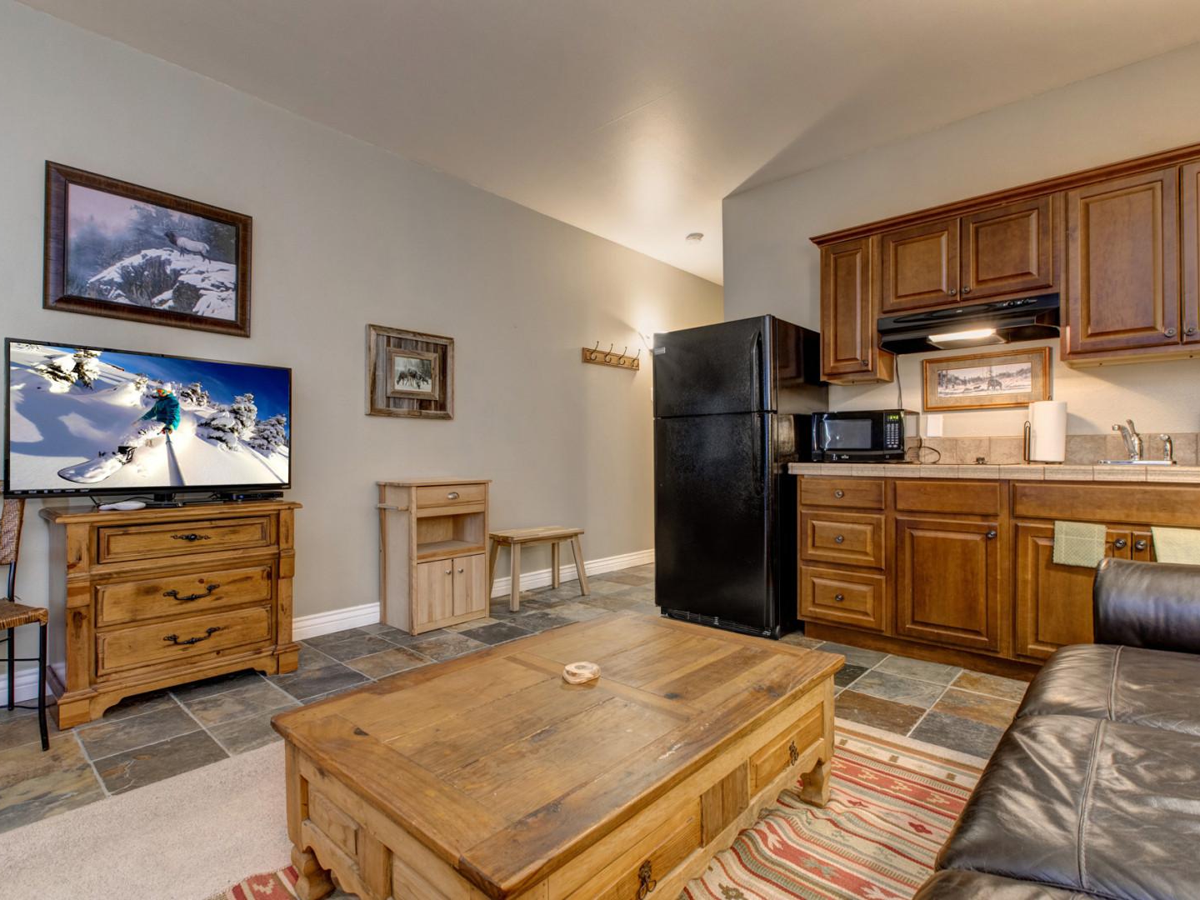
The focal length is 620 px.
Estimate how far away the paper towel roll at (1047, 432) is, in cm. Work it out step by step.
Edge pixels: (1048, 400), (1046, 462)
Physical size ≈ 29.8 cm
Apparent size = √((1048 − 1046)² + (462 − 400)²) = 62 px
Depth = focal length × physical size ÷ apparent size = 620 × 29.8 ÷ 62 = 298.0 cm
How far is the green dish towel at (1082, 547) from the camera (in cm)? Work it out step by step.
Edge pixels: (1052, 544), (1106, 544)
Physical size ≈ 21.7 cm
Apparent size = 1106 − 1052 = 54 px
Depth = focal length × physical size ÷ apparent size = 620 × 21.7 ÷ 54 = 249.1 cm
